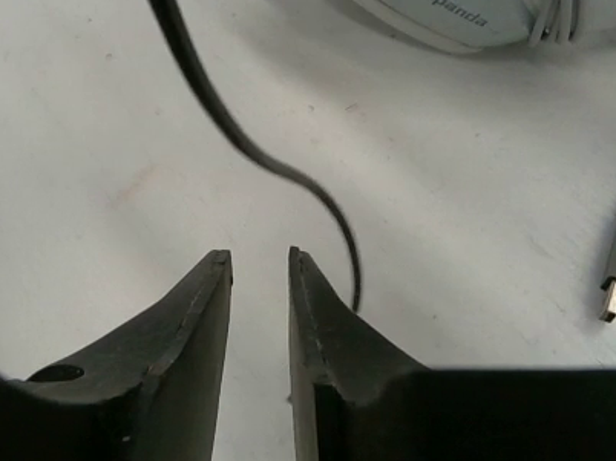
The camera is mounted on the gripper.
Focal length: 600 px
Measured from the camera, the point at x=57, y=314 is 26.4 centimetres away.
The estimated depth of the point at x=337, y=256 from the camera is 25.1 centimetres.
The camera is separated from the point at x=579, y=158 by 24.8 centimetres.
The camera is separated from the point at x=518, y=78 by 26.9 centimetres.
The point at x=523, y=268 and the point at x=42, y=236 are 21.6 centimetres apart.
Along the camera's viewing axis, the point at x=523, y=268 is 23.4 centimetres out.
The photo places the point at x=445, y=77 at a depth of 27.6 centimetres.
